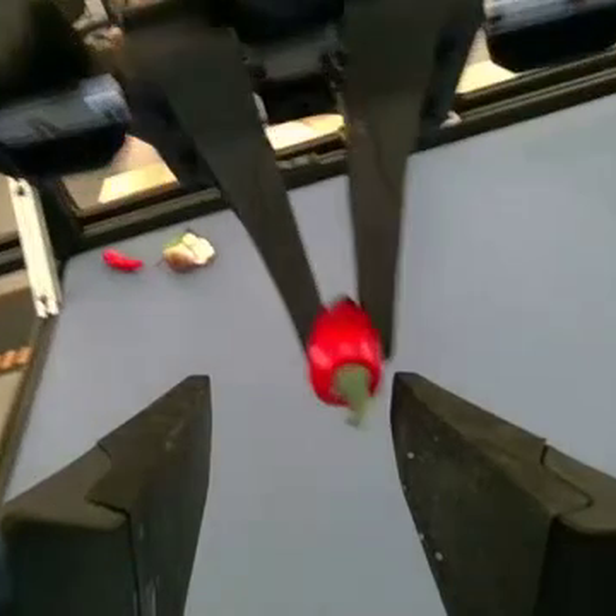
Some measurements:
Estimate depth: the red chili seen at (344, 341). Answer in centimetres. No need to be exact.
Approx. 11 cm.

